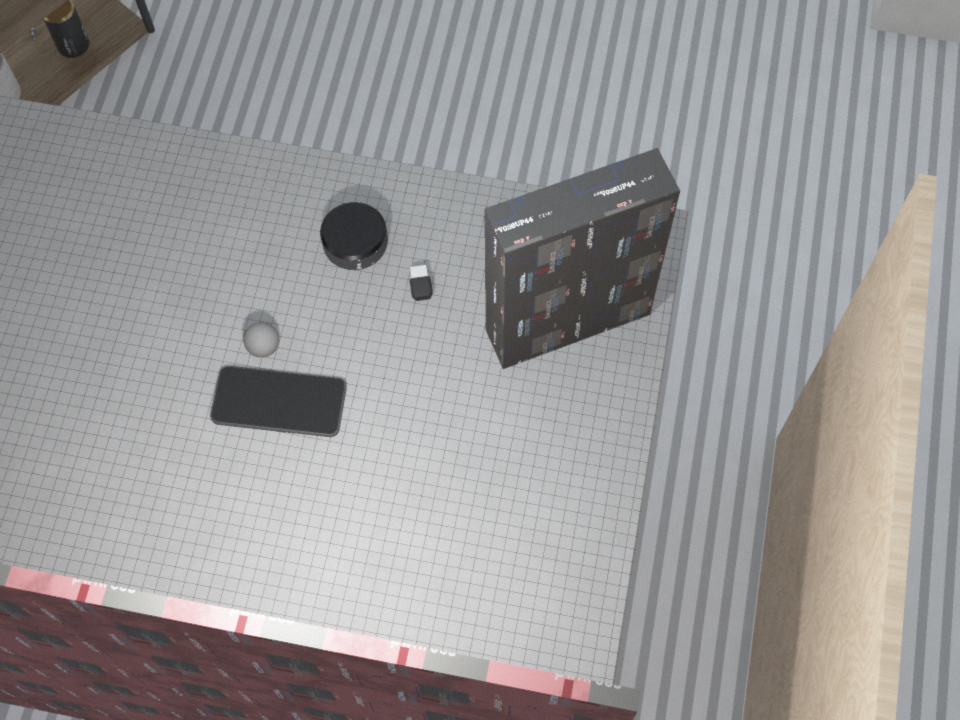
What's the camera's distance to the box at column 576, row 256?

About 1.51 metres

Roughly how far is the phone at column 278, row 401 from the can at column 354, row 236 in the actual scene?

About 0.23 metres

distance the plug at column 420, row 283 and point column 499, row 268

About 0.27 metres

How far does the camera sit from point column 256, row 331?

About 1.69 metres

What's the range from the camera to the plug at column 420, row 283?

About 1.75 metres

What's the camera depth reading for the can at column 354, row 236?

About 1.75 metres

